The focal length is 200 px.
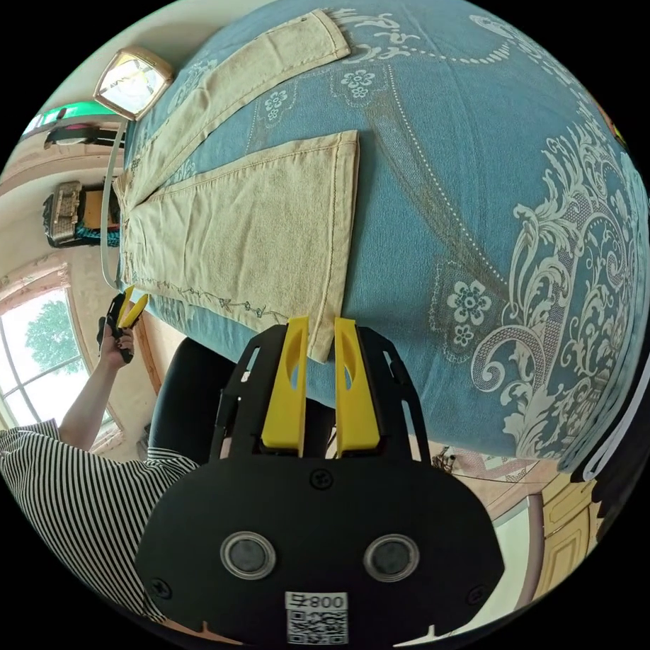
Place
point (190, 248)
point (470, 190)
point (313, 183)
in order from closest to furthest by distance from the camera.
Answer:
point (470, 190) < point (313, 183) < point (190, 248)

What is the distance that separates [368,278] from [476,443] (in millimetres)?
230

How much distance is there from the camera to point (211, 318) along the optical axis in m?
0.313

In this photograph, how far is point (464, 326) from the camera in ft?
0.507

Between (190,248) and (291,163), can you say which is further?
(190,248)

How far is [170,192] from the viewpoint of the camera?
0.970ft

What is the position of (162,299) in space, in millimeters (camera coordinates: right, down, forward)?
(-411, -66, 400)

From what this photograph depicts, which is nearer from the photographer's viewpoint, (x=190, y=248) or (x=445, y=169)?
(x=445, y=169)

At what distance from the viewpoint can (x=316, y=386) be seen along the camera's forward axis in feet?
0.794

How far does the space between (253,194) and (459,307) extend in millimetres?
266

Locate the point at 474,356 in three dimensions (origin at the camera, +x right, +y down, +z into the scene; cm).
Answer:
(14.1, 2.9, 15.5)

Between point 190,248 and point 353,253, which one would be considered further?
point 190,248

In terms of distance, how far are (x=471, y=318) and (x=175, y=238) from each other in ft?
1.621

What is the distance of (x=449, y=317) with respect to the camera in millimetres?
159

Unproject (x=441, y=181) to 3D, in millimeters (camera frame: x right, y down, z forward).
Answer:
(102, -125, 129)

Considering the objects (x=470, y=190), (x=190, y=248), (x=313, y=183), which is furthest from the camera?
(x=190, y=248)

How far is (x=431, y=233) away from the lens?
0.485 feet

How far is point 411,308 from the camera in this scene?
0.172 meters

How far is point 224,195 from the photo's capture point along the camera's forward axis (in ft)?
0.766

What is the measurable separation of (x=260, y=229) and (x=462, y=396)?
0.295m

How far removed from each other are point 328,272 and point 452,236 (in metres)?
0.123

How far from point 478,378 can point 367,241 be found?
6.74 inches

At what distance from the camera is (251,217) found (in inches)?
8.72
